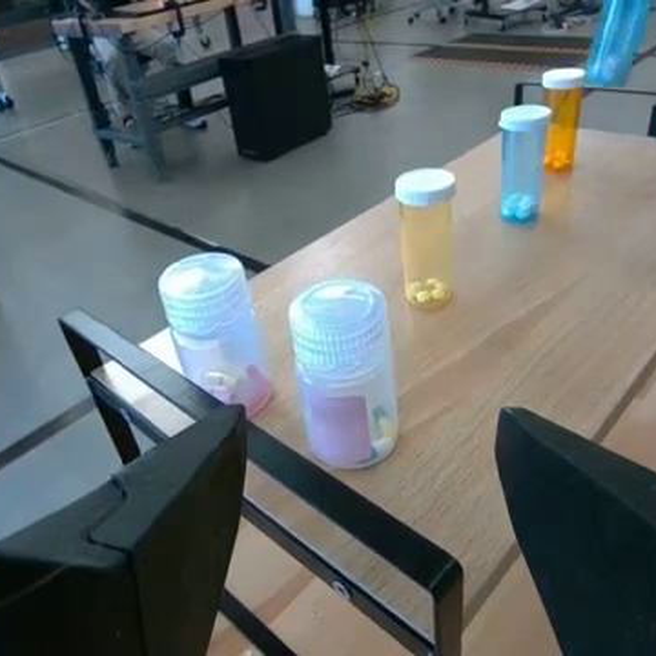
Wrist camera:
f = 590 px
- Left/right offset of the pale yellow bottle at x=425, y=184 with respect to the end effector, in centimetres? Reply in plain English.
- 3.1 cm to the right.
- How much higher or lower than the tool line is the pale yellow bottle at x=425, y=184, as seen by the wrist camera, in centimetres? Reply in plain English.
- Should be 2.8 cm up.
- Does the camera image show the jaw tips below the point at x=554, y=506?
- No.
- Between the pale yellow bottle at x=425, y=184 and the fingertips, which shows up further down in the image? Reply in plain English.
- The fingertips are further down in the image.
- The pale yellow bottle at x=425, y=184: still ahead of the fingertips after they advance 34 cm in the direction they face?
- no
